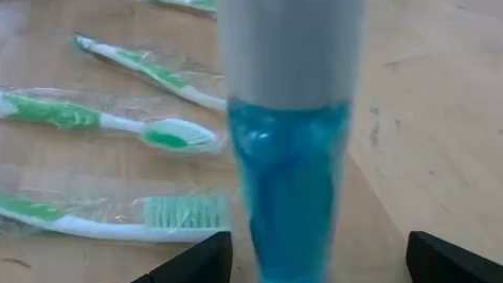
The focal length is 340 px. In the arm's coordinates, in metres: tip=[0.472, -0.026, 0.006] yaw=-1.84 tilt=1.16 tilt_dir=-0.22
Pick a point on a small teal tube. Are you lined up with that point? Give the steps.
Small teal tube: at (287, 206)
Where the gripper would land if lowered straight down: (320, 252)
Error right in the picture ≈ -0.006 m
Error up in the picture ≈ -0.021 m, ignoring height (the point only appears above the landing spot because of the viewpoint)
Picture right, in the arm's axes = (cos(yaw), sin(yaw)) = (cos(-1.84), sin(-1.84)) = (-0.266, -0.964)
Picture up, in the arm's axes = (-sin(yaw), cos(yaw)) = (0.964, -0.266)
Move = error right × picture right + error up × picture up = -0.006 × (-0.266, -0.964) + (-0.021) × (0.964, -0.266) = (-0.019, 0.011) m
Goal = tip + move = (0.472, -0.026) + (-0.019, 0.011) = (0.453, -0.015) m
Length of the move = √((-0.019)² + 0.011²) = 0.022 m
Lined up (within 0.02 m)? 0.022 ≥ 0.02, so no
